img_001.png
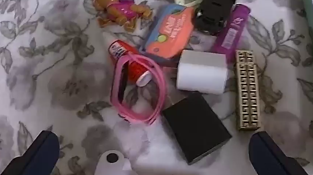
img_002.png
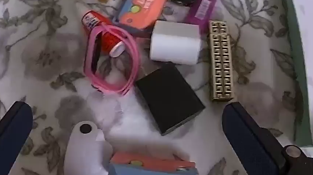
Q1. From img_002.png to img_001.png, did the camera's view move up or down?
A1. up

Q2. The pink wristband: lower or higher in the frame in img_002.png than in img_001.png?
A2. higher

